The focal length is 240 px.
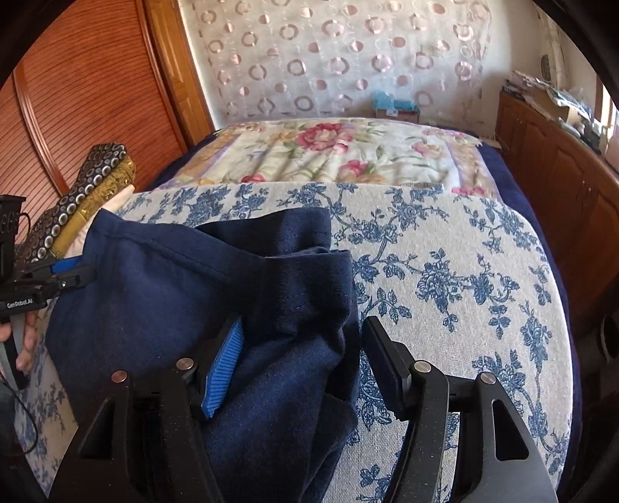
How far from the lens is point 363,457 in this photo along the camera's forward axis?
0.080 metres

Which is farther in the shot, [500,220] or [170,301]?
[500,220]

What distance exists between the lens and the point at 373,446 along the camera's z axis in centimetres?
8.3

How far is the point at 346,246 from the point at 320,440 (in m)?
0.124

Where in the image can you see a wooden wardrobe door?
[89, 97]

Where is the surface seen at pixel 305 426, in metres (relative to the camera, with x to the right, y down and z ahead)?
(0.001, 0.069, 0.079)

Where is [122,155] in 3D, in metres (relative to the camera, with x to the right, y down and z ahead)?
(-0.287, -0.160, 0.272)

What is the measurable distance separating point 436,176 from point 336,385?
2.483 feet

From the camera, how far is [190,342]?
0.381 feet

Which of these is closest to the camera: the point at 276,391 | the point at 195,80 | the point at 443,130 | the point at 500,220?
the point at 276,391

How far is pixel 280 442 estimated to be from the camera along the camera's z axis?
72 mm

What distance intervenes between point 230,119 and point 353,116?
1.101 m

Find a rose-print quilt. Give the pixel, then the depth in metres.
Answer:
(341,155), 0.794 metres

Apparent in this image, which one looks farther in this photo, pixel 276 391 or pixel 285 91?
pixel 285 91

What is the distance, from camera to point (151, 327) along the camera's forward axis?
120 mm

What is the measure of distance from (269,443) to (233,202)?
20.8 centimetres

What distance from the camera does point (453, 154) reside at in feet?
2.426

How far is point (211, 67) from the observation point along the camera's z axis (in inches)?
57.06

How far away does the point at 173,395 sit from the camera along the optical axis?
5.5cm
